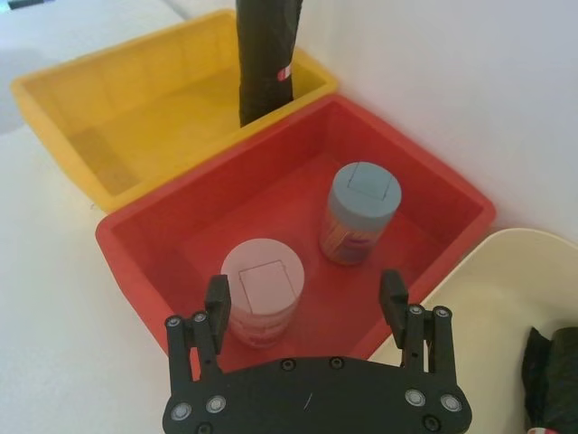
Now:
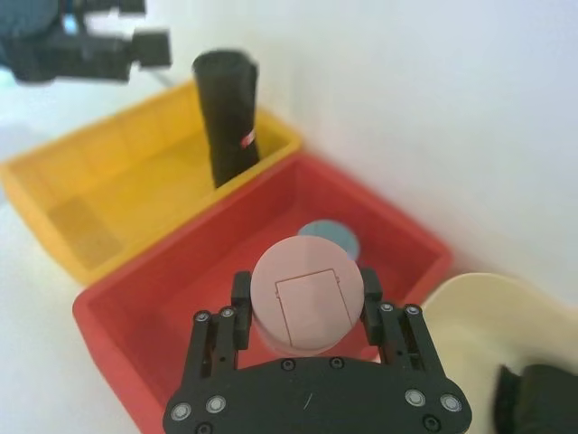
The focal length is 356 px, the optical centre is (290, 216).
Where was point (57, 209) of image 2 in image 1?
[75, 135]
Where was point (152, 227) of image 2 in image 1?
[172, 164]
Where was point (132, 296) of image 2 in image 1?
[155, 228]
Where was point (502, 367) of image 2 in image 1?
[532, 331]
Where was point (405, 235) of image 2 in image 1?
[445, 187]
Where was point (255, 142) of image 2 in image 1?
[291, 78]
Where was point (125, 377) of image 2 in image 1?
[153, 305]
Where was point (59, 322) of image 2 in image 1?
[75, 252]
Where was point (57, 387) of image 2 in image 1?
[74, 316]
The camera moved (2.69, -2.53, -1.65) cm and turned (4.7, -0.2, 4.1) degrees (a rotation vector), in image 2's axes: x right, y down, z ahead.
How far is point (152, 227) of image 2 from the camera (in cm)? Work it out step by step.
Same point in image 1: (172, 164)
Lens distortion: small
With the camera's turn undone = (172, 164) rotated by (-4.7, 0.2, -4.1) degrees = (172, 202)
Shift in y = 202 − 227 = -25 px
Pixels from centre = 202 − 216 = -14 px
Depth = (focal length × move down − pixels from centre × move ahead) / shift = (356 × (-2.53) − (-14) × (-1.65)) / (-25) = (-900.68 − 23.1) / (-25) = -923.78 / (-25) = 37.0 cm
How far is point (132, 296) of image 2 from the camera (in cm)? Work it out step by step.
Same point in image 1: (155, 228)
Lens distortion: small
With the camera's turn undone = (155, 228) rotated by (-4.7, 0.2, -4.1) degrees = (158, 267)
Shift in y = 267 − 296 = -29 px
Pixels from centre = 267 − 216 = 51 px
Depth = (focal length × move down − pixels from centre × move ahead) / shift = (356 × (-2.53) − 51 × (-1.65)) / (-29) = (-900.68 − (-84.15)) / (-29) = -816.53 / (-29) = 28.2 cm
